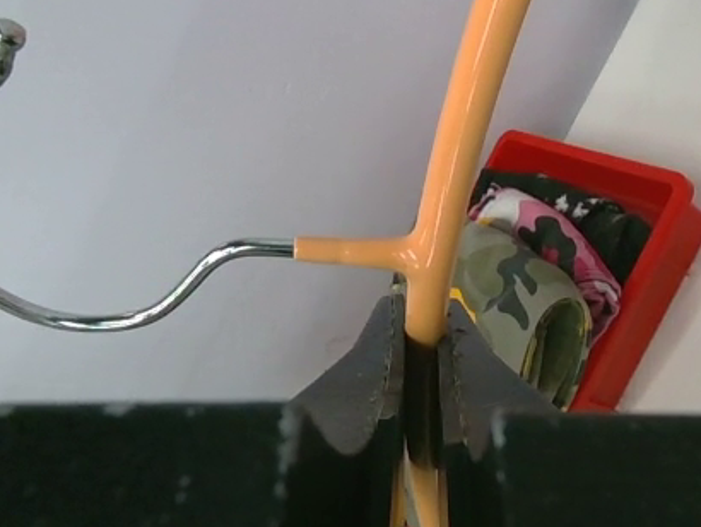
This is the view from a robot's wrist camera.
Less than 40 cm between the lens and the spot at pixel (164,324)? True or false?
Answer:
false
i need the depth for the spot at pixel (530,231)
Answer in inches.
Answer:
The depth is 25.3 in.
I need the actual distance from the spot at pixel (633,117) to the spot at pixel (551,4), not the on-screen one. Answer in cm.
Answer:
approx 19.9 cm
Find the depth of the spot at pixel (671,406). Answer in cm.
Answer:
That's 57.2 cm.
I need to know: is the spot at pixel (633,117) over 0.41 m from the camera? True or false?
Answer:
true
